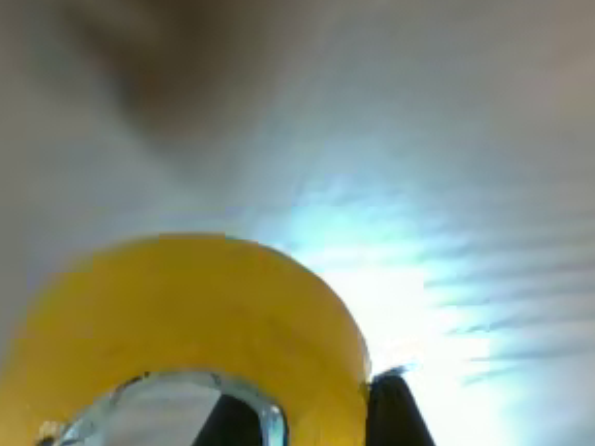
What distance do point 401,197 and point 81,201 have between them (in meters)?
0.08

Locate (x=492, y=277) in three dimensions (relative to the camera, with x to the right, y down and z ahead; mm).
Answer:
(54, 15, 186)

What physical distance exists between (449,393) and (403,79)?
9.5 cm

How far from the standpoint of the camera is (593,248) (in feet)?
0.61

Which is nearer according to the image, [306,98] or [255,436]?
[255,436]

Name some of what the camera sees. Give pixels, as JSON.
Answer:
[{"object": "roll", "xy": [170, 352]}]

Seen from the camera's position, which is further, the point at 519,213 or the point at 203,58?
the point at 519,213

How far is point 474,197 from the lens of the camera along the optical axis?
17.7 centimetres

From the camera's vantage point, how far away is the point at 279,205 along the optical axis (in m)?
0.17

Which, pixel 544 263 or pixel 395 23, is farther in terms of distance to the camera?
pixel 544 263

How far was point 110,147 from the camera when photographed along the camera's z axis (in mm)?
166

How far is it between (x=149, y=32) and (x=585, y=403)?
0.541 feet

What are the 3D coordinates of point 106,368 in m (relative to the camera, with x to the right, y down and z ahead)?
(-0.025, 0.019, 0.088)

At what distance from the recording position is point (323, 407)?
8.8 centimetres

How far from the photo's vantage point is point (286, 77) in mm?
162

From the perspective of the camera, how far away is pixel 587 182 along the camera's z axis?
0.18 meters

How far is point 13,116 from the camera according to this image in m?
0.16

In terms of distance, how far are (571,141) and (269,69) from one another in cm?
8.0
